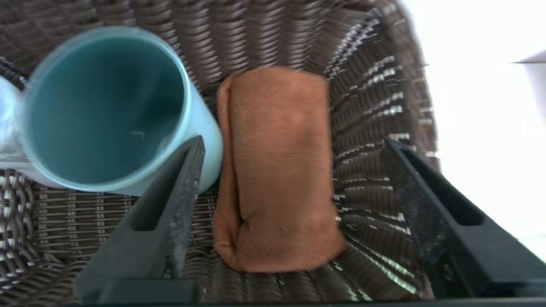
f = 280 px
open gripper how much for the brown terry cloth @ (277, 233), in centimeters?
It measures about 8.4 cm.
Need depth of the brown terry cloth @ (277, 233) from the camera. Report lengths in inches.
7.6 in, roughly.
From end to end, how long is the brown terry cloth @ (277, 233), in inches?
Roughly 5.9 in at its longest.
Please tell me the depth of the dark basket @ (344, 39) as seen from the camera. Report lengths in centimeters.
Maybe 18.2 cm.
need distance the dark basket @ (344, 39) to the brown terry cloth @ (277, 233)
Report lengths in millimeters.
Roughly 139 mm.
